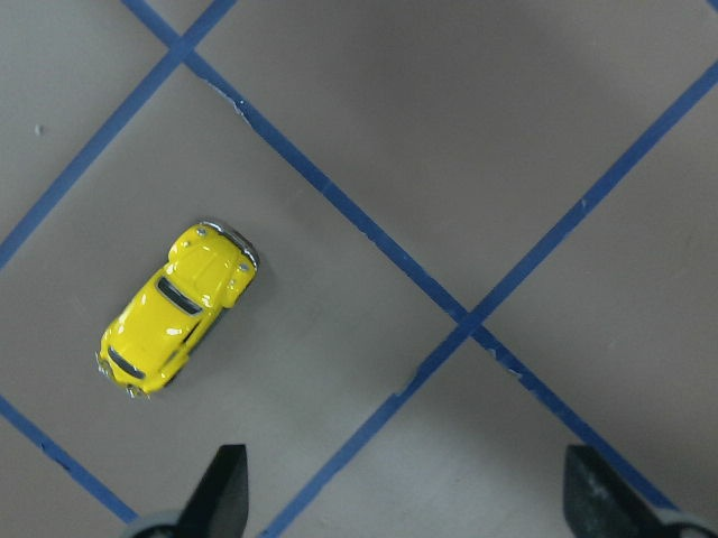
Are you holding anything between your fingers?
No, nothing.

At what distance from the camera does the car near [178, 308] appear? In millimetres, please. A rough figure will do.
283

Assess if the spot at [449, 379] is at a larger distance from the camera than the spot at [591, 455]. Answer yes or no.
Yes.

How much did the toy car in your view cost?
I can't tell its price from a photo.

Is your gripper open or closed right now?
It's open.

